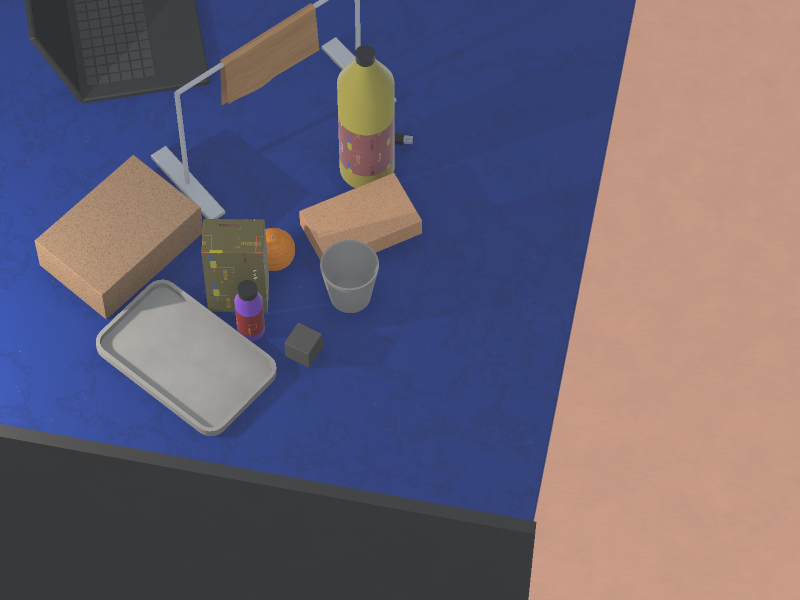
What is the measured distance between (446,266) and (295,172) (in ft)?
0.98

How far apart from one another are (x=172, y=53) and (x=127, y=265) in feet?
1.49

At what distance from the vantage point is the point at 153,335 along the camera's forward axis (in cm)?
413.5

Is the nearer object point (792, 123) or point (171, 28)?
point (171, 28)

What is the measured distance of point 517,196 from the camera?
4271mm

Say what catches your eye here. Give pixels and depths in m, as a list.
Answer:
- block (303, 345): 4.080 m
- tray (186, 357): 4.115 m

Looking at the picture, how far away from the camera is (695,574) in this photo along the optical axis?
464.4 centimetres

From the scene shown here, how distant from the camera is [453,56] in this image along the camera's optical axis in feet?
14.48

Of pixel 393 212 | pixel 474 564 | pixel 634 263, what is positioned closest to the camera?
pixel 474 564

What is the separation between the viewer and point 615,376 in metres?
4.85

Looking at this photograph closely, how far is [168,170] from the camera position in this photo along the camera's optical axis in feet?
14.04

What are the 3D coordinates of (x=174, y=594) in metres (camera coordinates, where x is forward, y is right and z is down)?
(4.266, -0.360, 0.470)

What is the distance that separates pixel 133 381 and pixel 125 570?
33.0cm

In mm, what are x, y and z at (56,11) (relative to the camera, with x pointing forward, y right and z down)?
(4363, -561, -471)

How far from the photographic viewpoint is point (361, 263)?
4151 millimetres

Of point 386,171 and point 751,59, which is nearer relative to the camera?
point 386,171

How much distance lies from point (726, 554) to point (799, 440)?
26.7 cm

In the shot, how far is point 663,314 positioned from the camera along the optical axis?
4.91 m
